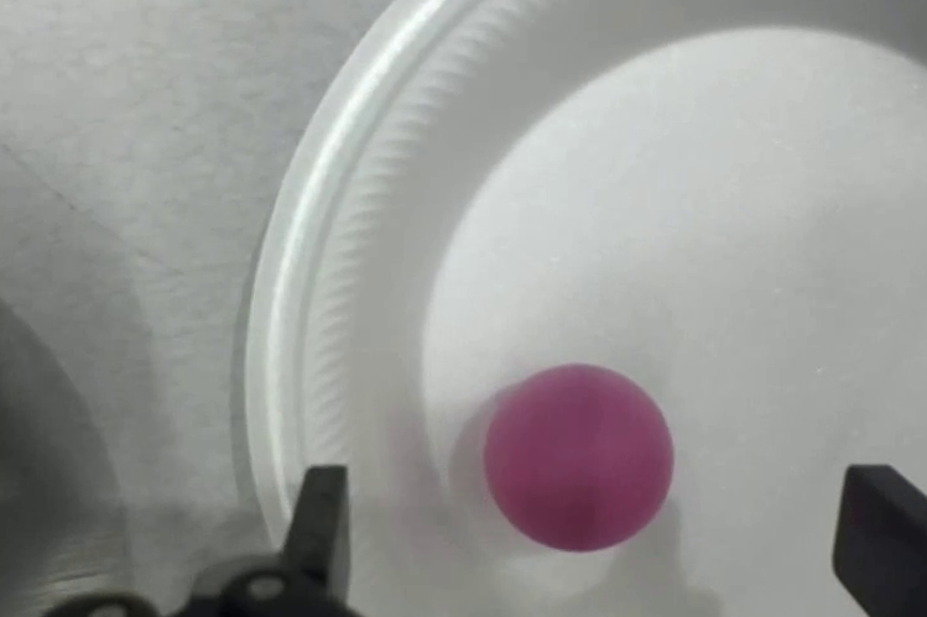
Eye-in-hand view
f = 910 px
Q1. Sweeping your eyes across from the right edge, would the plate seen at (x=770, y=168) be seen before or after the midpoint? Return JSON.
A1. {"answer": "before"}

Q2. Is the claim 'the plate seen at (x=770, y=168) is not on the left side of the photo' correct? Return JSON.
A2. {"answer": "yes"}

